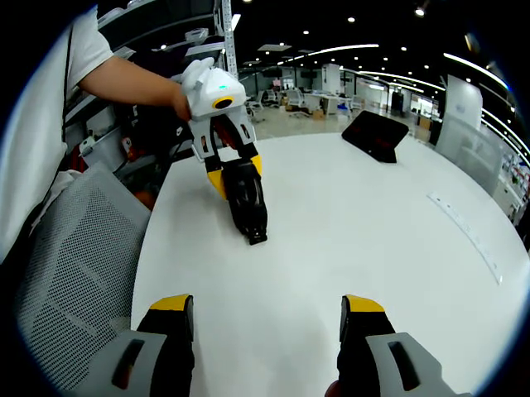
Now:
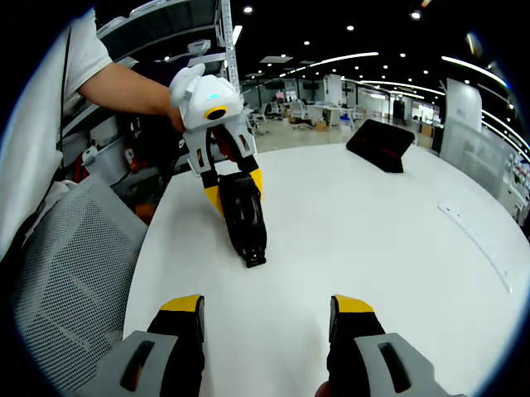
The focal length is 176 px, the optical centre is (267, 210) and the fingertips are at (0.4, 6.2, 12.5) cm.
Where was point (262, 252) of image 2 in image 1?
[263, 230]
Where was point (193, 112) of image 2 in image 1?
[203, 101]
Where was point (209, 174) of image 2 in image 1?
[213, 159]
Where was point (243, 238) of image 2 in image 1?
[246, 218]
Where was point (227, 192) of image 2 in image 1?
[231, 175]
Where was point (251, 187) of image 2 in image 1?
[253, 171]
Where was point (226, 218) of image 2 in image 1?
[229, 201]
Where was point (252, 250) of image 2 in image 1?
[255, 228]
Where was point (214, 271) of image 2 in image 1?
[216, 251]
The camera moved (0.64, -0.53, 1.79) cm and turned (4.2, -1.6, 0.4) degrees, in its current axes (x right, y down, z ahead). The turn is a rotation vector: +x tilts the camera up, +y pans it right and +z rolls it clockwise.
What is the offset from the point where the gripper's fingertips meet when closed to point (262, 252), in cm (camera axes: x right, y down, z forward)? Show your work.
In image 1: (263, 230)
Lens distortion: small
Without the rotation = (263, 230) rotated by (-4.2, 1.6, -0.4) degrees = (268, 243)
Disparity in y = 243 - 252 = -9 px, too small to triangulate
Estimated depth: about 20.1 cm
Right of the camera: about -0.6 cm
Down from the camera: about 5.0 cm
From the fingertips = (right, down, depth) - fingertips = (-0.6, 5.0, 20.1) - (0.4, 6.2, 12.5) = (-1.0, -1.2, 7.6) cm
Between the fingers? no
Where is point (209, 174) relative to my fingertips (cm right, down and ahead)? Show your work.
In image 1: (213, 159)
Lens distortion: too large to triangulate
Estimated depth: about 22.7 cm
Right of the camera: about -7.8 cm
Down from the camera: about -4.8 cm
From the fingertips = (right, down, depth) - fingertips = (-7.8, -4.8, 22.7) - (0.4, 6.2, 12.5) = (-8.2, -11.0, 10.2) cm
Between the fingers? no
